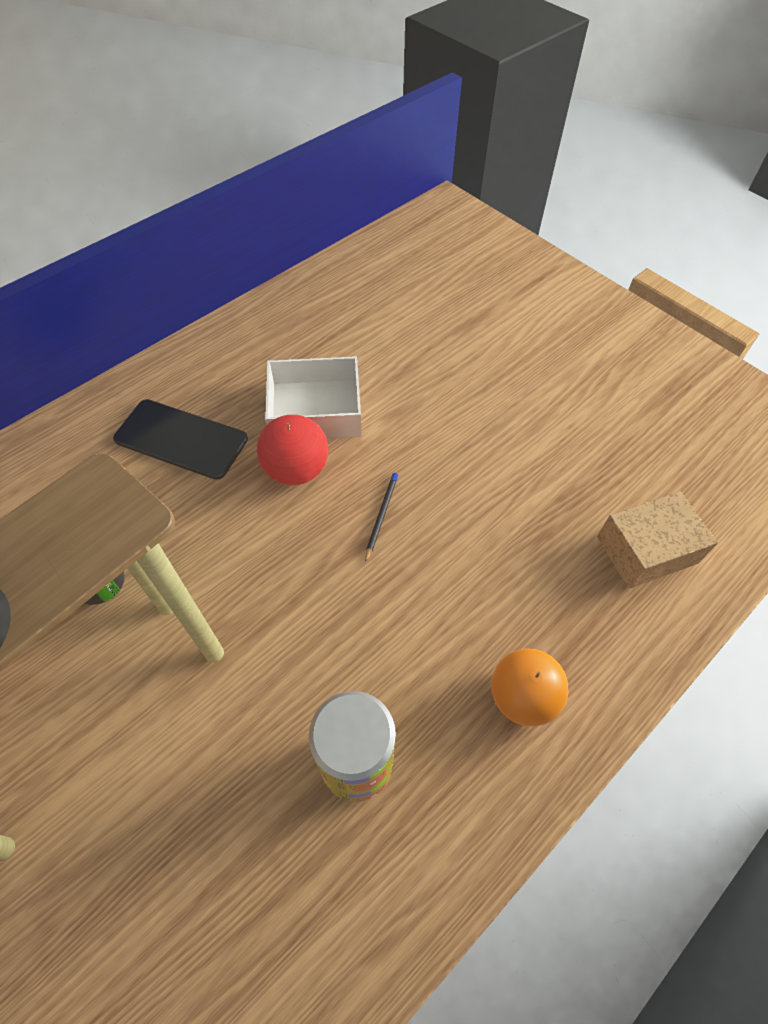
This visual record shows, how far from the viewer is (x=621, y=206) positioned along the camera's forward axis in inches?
92.38

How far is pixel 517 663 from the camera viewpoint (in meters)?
0.577

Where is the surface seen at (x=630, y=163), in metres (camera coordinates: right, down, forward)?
(0.957, -1.353, 2.491)

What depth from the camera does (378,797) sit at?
574mm

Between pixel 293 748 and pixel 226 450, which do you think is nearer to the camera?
pixel 293 748

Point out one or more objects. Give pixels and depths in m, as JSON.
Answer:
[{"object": "box", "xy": [655, 539], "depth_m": 0.658}, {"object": "can", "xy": [353, 745], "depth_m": 0.480}]

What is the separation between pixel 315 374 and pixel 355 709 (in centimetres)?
46.4

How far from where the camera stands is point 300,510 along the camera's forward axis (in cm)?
73.0

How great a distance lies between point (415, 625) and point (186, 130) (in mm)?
2684

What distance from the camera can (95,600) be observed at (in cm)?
65.6

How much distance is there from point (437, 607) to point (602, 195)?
2.264 meters

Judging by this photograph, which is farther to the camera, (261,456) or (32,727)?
(261,456)

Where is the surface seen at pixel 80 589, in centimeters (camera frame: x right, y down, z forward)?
(-19.8, 5.1, 41.9)

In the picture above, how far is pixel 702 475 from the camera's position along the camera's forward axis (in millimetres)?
759

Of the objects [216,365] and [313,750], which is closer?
[313,750]

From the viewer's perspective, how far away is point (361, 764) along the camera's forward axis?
1.551ft

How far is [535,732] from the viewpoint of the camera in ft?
1.981

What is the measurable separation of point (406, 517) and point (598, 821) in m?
0.921
